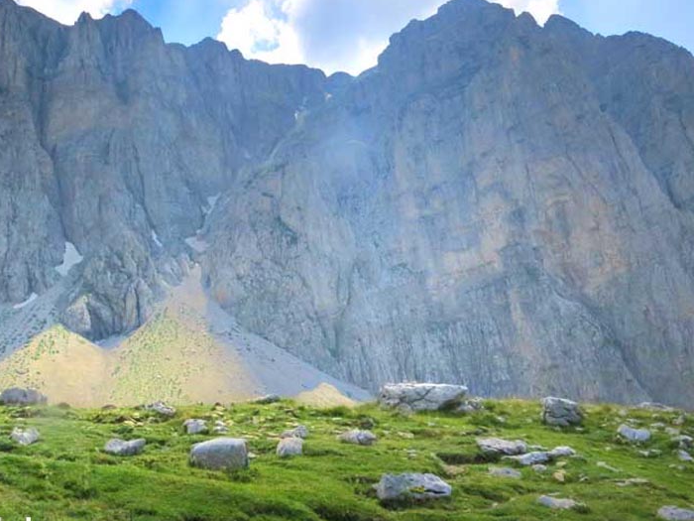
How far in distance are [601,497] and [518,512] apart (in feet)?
18.8

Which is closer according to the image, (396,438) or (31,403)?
(396,438)

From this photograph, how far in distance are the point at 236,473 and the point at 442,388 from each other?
1135 inches

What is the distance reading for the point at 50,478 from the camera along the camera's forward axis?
22207 millimetres

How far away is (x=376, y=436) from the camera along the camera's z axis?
3998 cm

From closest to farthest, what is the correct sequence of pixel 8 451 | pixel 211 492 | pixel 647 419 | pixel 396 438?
pixel 211 492
pixel 8 451
pixel 396 438
pixel 647 419

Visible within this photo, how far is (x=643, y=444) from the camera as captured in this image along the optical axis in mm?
43481

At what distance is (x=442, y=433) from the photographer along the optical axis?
42875 millimetres

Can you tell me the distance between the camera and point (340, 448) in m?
34.2

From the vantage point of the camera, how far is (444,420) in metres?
48.1

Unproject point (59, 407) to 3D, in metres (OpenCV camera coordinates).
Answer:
(-21.69, 11.16, 48.27)

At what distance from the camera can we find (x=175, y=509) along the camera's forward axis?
20.4 m

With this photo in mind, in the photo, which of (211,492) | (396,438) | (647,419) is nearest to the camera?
(211,492)

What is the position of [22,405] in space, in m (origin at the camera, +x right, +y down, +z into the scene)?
(-25.12, 11.27, 49.13)

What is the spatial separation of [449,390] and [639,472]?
1815cm

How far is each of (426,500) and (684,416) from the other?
34714 mm

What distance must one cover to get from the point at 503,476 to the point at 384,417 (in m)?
17.7

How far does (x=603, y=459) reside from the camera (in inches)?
1484

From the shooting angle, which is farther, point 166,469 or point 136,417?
point 136,417

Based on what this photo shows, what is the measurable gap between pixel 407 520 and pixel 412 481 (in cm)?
323

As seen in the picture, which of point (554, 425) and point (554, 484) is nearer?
point (554, 484)

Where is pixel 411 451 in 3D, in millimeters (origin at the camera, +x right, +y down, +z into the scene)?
(3383, 10181, 35831)

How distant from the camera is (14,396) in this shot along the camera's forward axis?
173 ft
